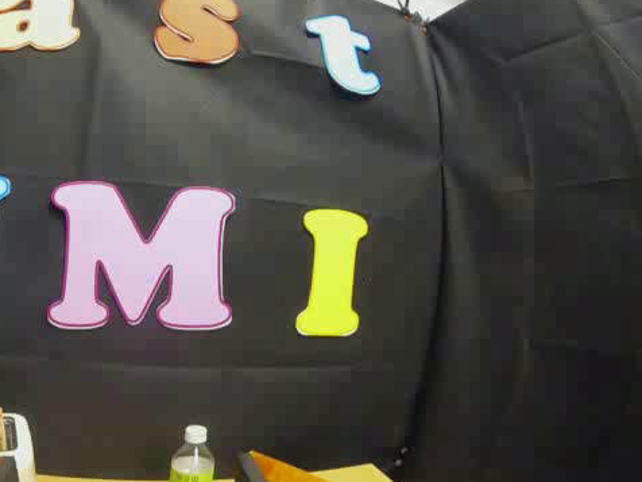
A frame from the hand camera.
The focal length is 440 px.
Please tell me the depth of the spot at pixel x=220, y=392 as seen from the camera. Answer in cm. A rough figure will do.
Answer: 80 cm
Depth check: is the spot at pixel x=256, y=366 in front of the spot at pixel x=370, y=54 from the camera's point of view? True or false?
Answer: true
Please tell me the depth of the spot at pixel x=138, y=477 as seen from the camera. Answer in cm. A rough figure will do.
Answer: 69 cm
How far is it from the spot at pixel x=256, y=366 over to the spot at pixel x=190, y=351? Answer in cm. A rough figure will do.
Answer: 14 cm
How far into the scene is the spot at pixel x=343, y=354, counting from the camera? Answer in cm. A rough figure will do.
Answer: 96 cm
